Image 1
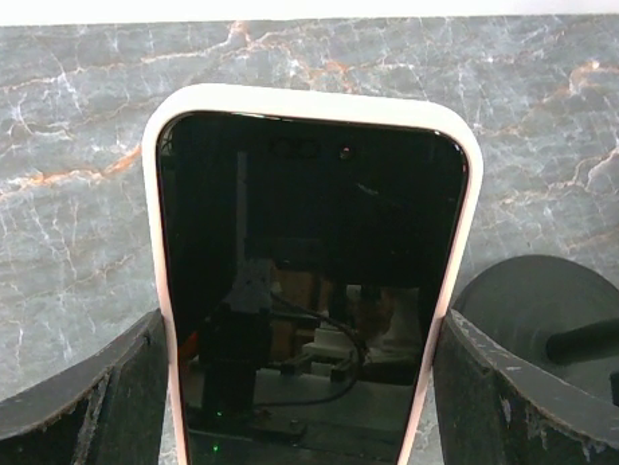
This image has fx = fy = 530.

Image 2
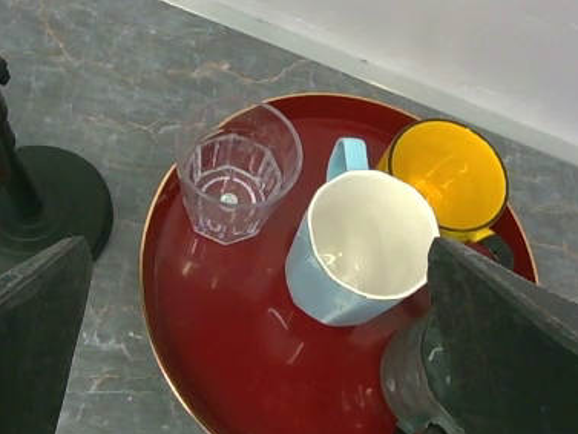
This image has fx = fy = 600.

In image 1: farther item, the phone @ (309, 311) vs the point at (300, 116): The phone @ (309, 311).
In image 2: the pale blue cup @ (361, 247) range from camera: 17.0 in.
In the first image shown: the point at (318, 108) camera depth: 4.4 in.
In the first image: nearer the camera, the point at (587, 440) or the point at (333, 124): The point at (587, 440).
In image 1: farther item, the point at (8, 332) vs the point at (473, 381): The point at (8, 332).
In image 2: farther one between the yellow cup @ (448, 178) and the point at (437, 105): The point at (437, 105).
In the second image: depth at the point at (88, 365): 16.0 in.
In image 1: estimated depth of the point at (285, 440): 6.4 in.
